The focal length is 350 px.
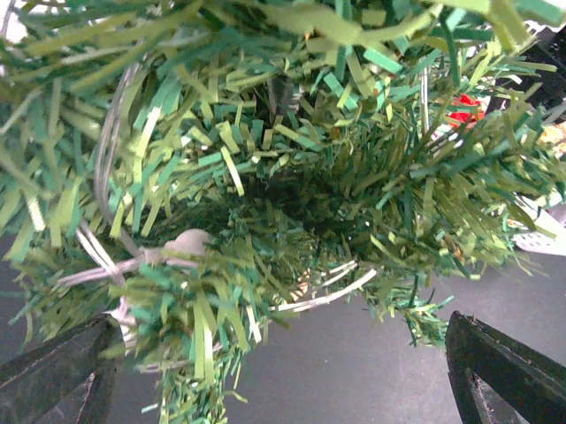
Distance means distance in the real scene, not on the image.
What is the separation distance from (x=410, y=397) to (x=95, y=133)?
0.389 metres

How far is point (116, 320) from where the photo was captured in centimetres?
9.1

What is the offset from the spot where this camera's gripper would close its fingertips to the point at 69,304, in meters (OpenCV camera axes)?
(-0.076, -0.001, 0.024)

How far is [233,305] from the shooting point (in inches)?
3.31

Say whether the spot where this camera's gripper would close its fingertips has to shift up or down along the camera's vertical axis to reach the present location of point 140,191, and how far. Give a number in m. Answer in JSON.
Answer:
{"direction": "up", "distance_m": 0.038}

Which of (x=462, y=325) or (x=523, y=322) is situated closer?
(x=462, y=325)

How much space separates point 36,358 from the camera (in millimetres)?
67

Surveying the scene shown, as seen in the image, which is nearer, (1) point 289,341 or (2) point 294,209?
(2) point 294,209

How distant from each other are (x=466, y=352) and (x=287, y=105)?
0.076 metres

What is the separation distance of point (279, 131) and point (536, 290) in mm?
442

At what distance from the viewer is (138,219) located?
0.085 m

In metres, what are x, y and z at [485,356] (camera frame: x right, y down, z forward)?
(0.044, 0.031, 0.075)

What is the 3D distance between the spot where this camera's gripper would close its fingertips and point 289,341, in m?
0.284

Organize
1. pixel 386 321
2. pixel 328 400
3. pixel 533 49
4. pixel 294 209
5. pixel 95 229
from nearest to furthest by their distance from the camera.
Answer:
pixel 95 229
pixel 294 209
pixel 533 49
pixel 328 400
pixel 386 321

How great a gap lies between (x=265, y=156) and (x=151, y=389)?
12.87 inches

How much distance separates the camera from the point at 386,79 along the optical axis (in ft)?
0.250

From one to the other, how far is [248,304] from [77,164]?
0.054 m

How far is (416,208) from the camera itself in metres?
0.088

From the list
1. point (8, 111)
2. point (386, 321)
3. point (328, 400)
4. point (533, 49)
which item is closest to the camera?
point (8, 111)

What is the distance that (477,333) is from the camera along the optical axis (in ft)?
0.261

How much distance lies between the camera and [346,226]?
0.119 m

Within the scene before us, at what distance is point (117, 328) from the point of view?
0.297 feet

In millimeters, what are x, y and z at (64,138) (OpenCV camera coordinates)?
(-45, -15, 70)

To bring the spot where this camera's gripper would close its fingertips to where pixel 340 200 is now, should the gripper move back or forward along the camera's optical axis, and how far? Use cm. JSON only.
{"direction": "forward", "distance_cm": 2.2}

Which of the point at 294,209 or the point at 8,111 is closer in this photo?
the point at 8,111

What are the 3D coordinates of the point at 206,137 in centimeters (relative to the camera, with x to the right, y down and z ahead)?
(-1.9, -1.8, 8.4)

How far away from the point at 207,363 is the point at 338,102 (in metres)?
0.064
